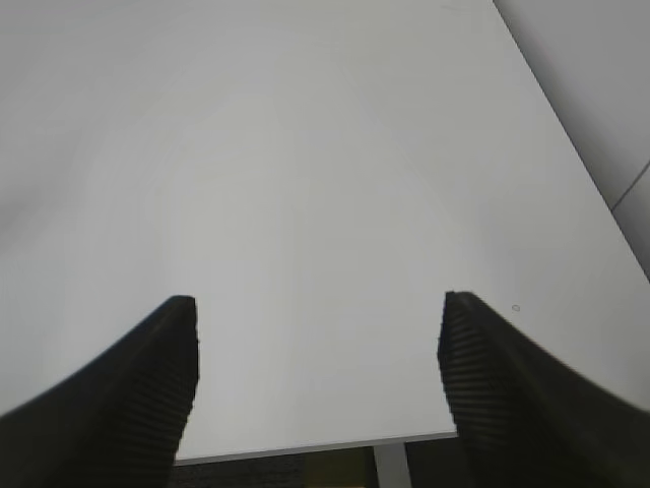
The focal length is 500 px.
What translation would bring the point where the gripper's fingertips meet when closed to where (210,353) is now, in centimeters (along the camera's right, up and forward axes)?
(-8.5, -6.8, 24.6)

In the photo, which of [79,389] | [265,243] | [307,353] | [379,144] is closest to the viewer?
[79,389]

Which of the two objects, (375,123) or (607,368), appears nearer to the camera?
(607,368)

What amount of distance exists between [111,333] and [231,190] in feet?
0.527

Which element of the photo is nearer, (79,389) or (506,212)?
(79,389)

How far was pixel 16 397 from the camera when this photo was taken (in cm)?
34.3

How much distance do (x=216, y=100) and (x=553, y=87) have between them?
38.1 centimetres

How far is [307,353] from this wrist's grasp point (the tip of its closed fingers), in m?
0.260

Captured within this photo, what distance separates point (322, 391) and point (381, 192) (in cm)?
19.6

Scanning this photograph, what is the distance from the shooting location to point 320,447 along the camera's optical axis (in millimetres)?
336

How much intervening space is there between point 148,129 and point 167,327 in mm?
447

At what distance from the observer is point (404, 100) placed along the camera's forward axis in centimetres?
55.3

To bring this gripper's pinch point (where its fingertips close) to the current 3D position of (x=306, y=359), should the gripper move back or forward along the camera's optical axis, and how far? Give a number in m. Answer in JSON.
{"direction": "forward", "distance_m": 0.247}

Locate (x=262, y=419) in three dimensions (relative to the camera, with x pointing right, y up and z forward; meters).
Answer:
(-0.044, -0.132, 0.342)

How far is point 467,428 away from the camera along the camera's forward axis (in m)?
0.104

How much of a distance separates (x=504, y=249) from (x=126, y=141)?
0.371m

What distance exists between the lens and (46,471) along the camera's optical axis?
58mm

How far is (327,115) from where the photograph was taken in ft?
1.745

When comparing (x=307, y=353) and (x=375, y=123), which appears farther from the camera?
(x=375, y=123)

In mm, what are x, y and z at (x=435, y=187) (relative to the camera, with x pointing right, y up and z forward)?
(103, 36, 476)

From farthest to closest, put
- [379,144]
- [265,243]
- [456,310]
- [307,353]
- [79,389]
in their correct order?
1. [379,144]
2. [265,243]
3. [307,353]
4. [456,310]
5. [79,389]

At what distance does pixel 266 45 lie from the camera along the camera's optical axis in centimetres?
60.1

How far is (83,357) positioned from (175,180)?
0.175 m

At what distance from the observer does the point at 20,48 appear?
570 mm

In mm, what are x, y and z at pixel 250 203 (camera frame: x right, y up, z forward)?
(-71, 20, 453)

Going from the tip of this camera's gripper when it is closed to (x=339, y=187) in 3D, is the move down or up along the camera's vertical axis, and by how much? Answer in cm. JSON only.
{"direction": "up", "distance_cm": 6.1}

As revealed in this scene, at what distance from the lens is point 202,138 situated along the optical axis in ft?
1.640
